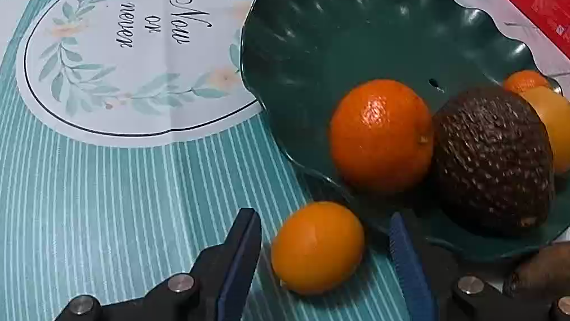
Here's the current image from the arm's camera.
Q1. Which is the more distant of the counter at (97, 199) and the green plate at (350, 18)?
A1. The green plate.

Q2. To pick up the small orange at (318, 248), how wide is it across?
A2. 1.4 in.

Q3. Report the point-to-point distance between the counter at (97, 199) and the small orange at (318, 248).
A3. 3.8 in.

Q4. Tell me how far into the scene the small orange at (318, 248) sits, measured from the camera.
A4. 4.4 in.

